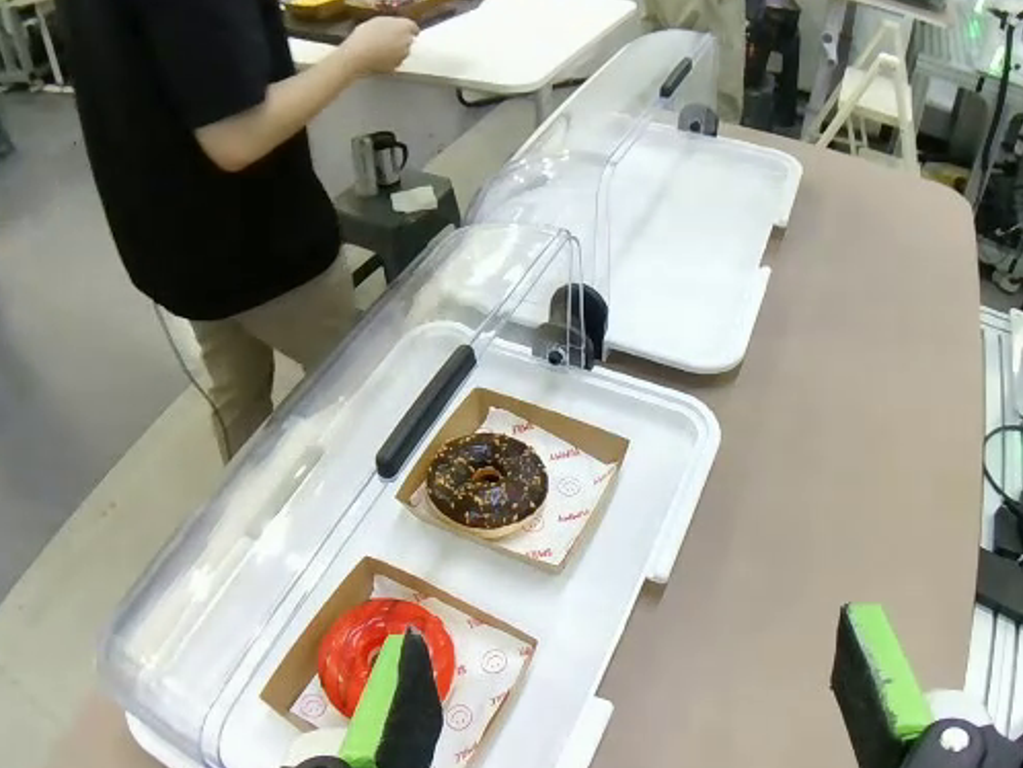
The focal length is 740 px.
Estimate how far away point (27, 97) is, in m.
3.44
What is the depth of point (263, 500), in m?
0.38
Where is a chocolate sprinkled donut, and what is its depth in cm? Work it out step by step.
Position in the image: (489, 485)
Opposite edges: (428, 485), (547, 485)
Apparent size = 547 − 428 = 119 px
True size ≈ 9.1 cm
Depth = focal length × true size ÷ apparent size = 740 × 9.1 ÷ 119 = 56.6 cm
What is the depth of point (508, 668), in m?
0.47
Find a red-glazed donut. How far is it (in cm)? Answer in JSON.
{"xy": [348, 651], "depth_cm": 46.2}
